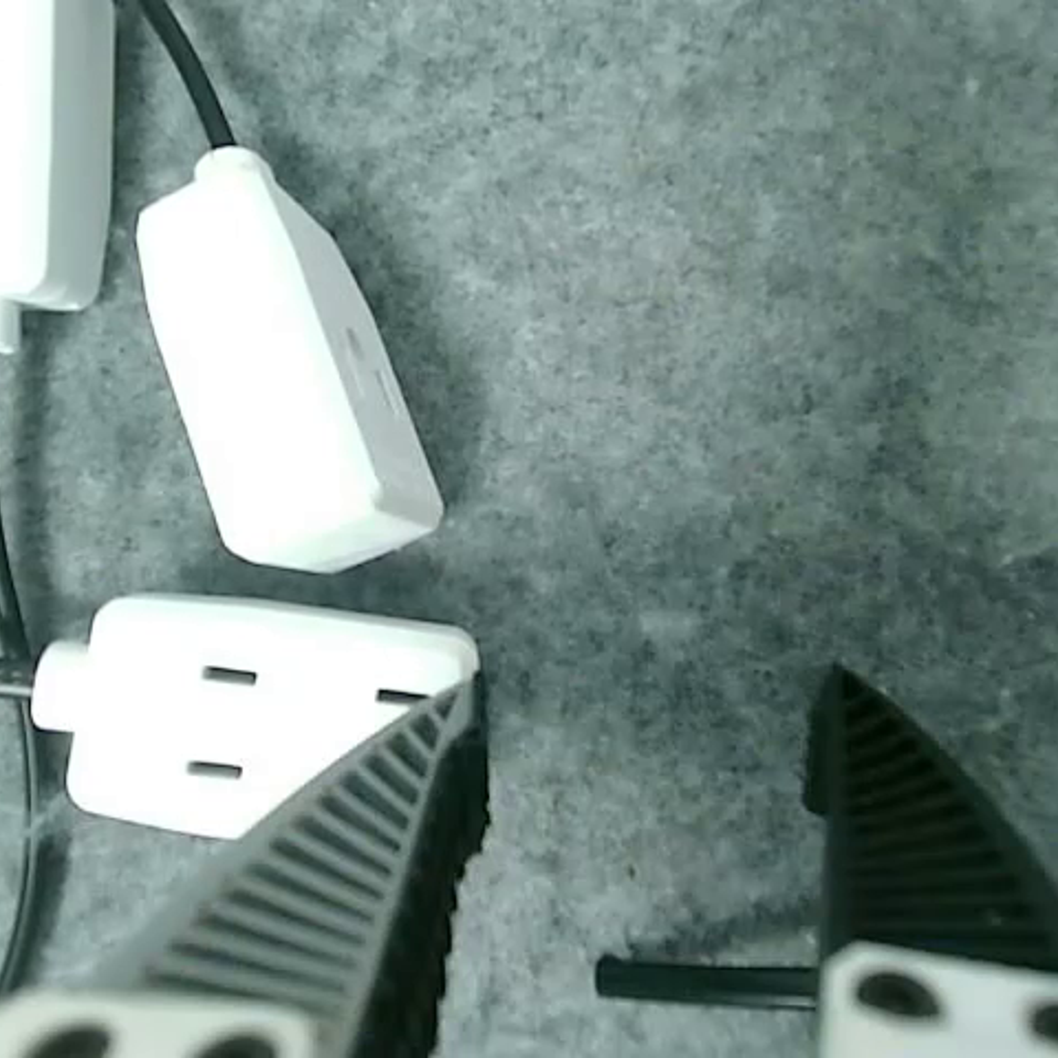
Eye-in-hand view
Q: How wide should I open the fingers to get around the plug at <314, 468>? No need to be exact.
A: The plug at <314, 468>: about 3 cm.
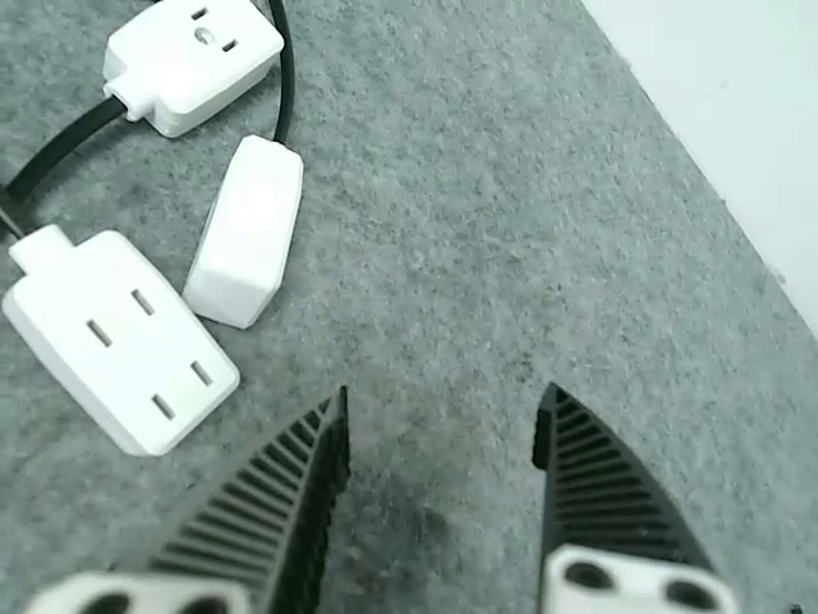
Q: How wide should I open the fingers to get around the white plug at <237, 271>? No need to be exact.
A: The white plug at <237, 271>: about 2 cm.
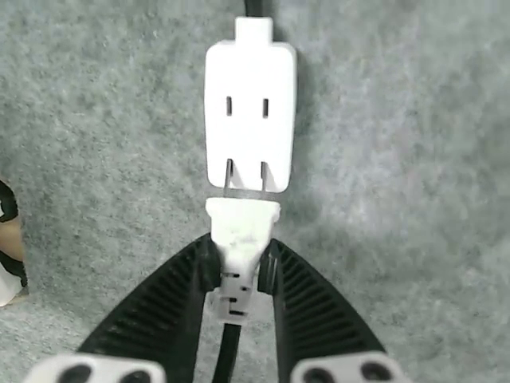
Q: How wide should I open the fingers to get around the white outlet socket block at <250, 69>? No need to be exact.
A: The white outlet socket block at <250, 69>: about 3 cm.
